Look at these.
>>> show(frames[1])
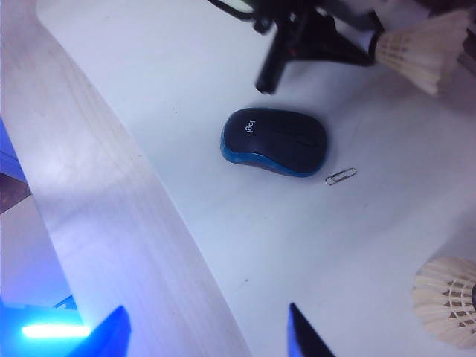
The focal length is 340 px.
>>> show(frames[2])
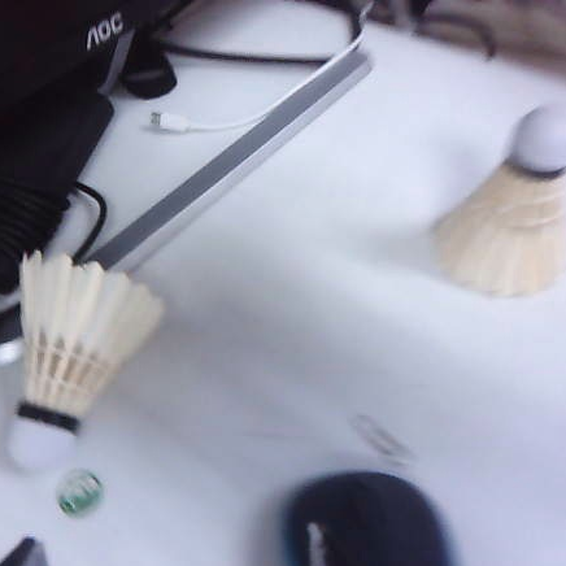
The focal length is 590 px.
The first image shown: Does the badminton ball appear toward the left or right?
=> right
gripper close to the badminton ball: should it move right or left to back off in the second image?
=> left
